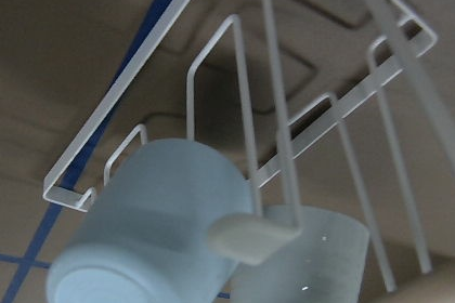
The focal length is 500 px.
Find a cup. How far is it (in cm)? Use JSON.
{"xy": [137, 277], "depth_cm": 17.5}
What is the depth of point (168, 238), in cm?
18.3
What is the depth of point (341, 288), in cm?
24.3
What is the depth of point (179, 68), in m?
0.285
